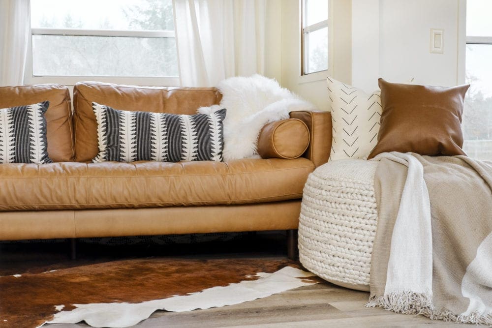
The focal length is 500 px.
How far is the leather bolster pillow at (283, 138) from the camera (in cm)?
253.3
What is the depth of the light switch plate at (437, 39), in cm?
315.6
